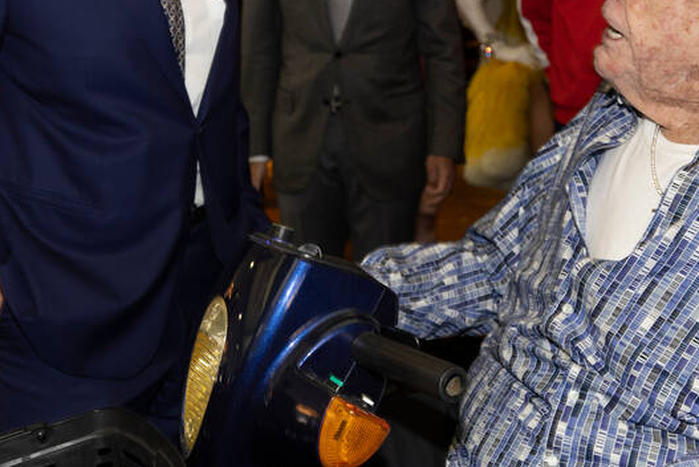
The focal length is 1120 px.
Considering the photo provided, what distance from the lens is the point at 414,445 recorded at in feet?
5.70

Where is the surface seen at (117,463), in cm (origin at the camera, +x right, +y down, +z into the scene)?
(-26, 26, 125)

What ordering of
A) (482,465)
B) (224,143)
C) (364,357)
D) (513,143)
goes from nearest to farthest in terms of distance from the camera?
(364,357) → (482,465) → (224,143) → (513,143)

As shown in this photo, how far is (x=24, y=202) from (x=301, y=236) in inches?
75.3

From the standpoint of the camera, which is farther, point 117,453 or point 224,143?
point 224,143

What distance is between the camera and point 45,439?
1228 millimetres

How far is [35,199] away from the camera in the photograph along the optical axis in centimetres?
175

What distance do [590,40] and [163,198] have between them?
150cm

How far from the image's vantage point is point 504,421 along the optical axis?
5.20ft

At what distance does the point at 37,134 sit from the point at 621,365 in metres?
0.96

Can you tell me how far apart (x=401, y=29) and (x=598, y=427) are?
88.6 inches

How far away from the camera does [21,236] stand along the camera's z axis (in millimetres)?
1769

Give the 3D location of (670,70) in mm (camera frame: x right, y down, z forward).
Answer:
(431, -219, 1508)

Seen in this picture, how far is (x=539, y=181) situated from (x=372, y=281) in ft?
1.93

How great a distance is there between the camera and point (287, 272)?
1.27m

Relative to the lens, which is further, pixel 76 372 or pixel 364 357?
pixel 76 372

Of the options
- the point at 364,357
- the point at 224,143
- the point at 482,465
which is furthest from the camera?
the point at 224,143

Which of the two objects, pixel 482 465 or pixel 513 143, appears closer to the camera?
pixel 482 465

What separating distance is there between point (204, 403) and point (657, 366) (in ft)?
1.86

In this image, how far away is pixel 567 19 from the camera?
2946 mm

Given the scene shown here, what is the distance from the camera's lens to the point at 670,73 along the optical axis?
59.5 inches

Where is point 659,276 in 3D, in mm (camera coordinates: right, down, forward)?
(395, 54, 1443)

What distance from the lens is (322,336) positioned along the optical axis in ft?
4.15
